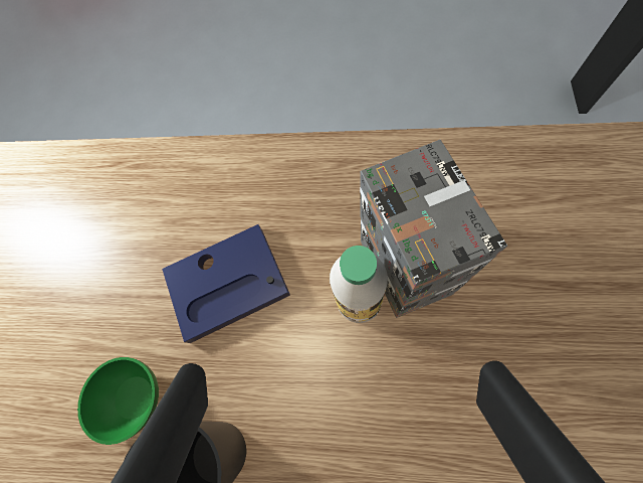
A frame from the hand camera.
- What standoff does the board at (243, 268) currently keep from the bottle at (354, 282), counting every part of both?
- Approx. 6 centimeters.
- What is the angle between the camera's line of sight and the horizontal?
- Approx. 69 degrees.
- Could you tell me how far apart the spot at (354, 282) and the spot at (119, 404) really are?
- Approx. 33 centimeters.
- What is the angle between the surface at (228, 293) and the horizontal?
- Approx. 1 degree.
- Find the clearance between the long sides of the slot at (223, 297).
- Approx. 3 centimeters.
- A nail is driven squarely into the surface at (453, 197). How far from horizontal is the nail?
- Approx. 90 degrees.
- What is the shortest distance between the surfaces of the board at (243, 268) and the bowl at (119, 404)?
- Approx. 4 centimeters.
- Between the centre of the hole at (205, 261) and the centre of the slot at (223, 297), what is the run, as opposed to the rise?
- Approx. 5 centimeters.
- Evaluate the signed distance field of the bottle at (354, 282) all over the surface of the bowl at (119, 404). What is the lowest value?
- Approx. 22 centimeters.
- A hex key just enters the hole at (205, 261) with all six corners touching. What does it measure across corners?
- Approx. 2 centimeters.
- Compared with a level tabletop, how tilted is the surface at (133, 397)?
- Approx. 0 degrees.
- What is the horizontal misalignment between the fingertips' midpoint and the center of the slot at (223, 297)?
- Approx. 18 centimeters.
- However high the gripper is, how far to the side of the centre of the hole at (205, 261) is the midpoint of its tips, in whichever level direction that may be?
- Approx. 23 centimeters.
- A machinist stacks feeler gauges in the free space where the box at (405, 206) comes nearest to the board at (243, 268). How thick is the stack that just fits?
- Approx. 11 centimeters.
